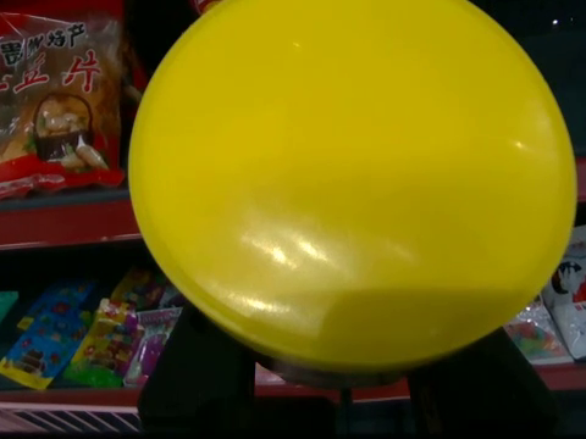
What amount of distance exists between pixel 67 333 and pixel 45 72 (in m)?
0.53

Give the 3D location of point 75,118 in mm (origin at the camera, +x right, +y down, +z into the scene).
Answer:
(-223, -103, 407)

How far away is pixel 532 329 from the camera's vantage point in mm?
641

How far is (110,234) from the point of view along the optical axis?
1.287 feet

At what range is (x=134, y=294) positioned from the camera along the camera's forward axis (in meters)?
0.79

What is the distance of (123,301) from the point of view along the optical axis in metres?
0.78

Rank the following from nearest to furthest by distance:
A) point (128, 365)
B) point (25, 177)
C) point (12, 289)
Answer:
1. point (25, 177)
2. point (128, 365)
3. point (12, 289)

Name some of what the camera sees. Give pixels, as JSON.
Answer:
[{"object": "yellow-lidded chip can", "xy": [354, 183]}]

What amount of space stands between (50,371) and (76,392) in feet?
0.24

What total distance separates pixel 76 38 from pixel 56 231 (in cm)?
22.0

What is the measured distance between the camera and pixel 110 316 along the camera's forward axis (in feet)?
2.48

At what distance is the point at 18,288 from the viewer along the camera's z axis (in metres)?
0.87

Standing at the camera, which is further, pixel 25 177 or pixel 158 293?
pixel 158 293

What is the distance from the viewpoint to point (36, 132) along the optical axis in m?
0.41

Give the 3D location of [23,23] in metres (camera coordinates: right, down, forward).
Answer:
(-0.311, -0.227, 0.459)

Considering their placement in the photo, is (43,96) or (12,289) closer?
(43,96)

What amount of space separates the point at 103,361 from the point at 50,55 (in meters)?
0.51

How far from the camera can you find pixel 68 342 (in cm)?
74.1
